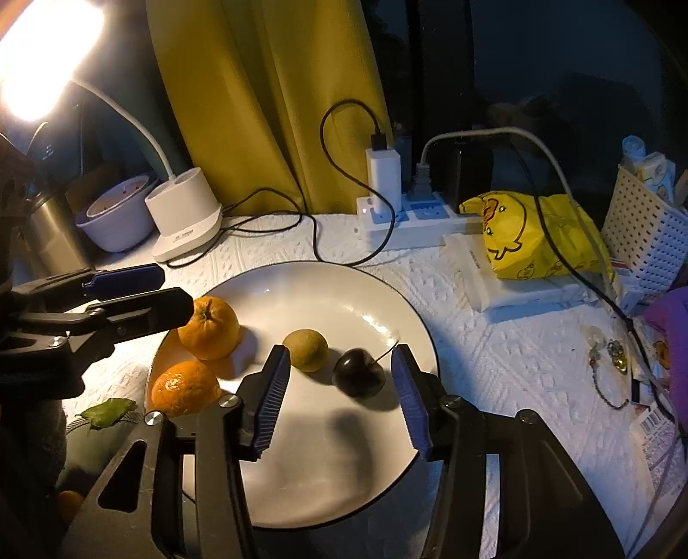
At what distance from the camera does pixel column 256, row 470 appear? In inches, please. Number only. 4.4
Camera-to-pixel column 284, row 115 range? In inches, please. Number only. 9.3
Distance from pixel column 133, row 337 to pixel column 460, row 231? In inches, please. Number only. 10.3
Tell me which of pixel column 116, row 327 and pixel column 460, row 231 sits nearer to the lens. pixel column 116, row 327
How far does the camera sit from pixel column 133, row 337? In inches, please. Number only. 3.4
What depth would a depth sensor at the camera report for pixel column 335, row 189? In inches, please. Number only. 11.5
